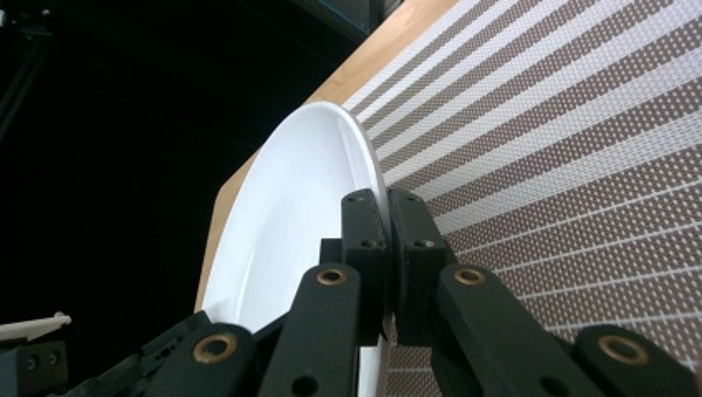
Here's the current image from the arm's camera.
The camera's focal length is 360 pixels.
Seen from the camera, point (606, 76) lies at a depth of 14.4 cm.
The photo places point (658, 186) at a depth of 12.0 cm.
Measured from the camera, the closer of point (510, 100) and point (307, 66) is point (510, 100).
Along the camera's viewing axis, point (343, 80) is 33.4 cm out.
